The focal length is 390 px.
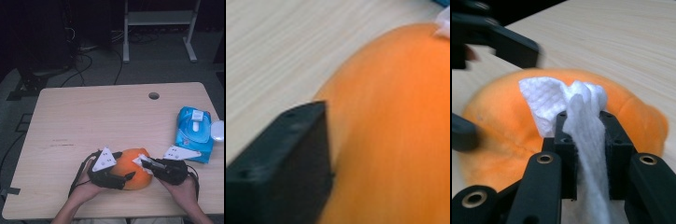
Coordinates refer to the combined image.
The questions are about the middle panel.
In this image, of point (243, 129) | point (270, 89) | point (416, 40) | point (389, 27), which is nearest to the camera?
point (416, 40)

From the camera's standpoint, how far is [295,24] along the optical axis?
32.1 cm

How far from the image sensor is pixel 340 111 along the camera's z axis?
0.352 feet

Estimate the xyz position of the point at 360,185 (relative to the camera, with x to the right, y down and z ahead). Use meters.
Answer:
(0.005, 0.016, 0.090)

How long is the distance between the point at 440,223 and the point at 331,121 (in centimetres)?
3.8

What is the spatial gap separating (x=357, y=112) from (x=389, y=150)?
13 mm

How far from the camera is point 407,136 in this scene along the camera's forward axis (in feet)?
0.346

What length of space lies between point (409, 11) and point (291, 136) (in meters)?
0.252

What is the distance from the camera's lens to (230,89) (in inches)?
10.92

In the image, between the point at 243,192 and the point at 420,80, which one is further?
the point at 420,80

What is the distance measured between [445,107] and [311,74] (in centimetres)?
17.5

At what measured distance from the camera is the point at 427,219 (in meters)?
0.094

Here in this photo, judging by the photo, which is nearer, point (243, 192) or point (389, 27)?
point (243, 192)

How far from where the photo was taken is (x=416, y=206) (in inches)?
3.80

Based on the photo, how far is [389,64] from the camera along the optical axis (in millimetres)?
121

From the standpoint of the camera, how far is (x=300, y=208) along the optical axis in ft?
0.263

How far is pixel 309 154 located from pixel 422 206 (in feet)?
0.105

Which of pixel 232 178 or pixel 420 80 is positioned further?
pixel 420 80

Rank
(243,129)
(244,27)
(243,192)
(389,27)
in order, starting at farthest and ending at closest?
(244,27), (389,27), (243,129), (243,192)

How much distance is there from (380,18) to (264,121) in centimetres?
12.4

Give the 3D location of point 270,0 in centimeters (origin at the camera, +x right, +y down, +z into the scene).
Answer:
(-5.5, -9.5, 35.4)

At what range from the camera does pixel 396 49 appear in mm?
131

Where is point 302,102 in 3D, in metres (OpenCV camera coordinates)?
(-0.020, -0.006, 0.257)
